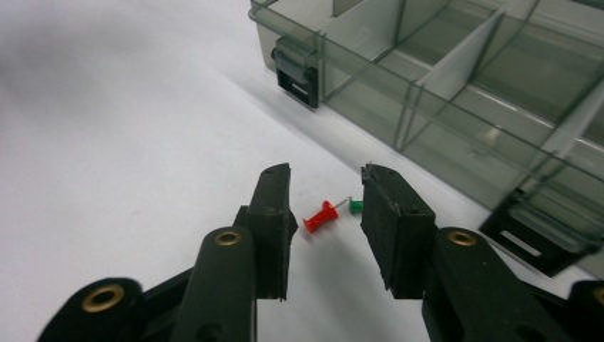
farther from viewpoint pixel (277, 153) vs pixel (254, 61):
pixel (254, 61)
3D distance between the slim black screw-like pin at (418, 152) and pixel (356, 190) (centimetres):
Not in view.
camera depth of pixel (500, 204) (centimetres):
10.6
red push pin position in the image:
(321, 215)
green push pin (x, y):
(353, 205)
